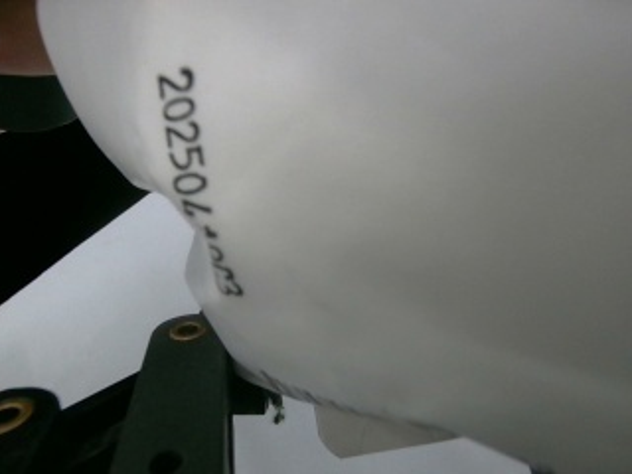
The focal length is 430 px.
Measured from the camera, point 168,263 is 30.1 cm away.
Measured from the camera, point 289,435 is 17.4 cm away.
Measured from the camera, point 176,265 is 29.6 cm away.
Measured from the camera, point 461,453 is 14.3 cm away.
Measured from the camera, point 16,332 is 32.4 cm away.
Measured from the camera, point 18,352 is 30.4 cm away.
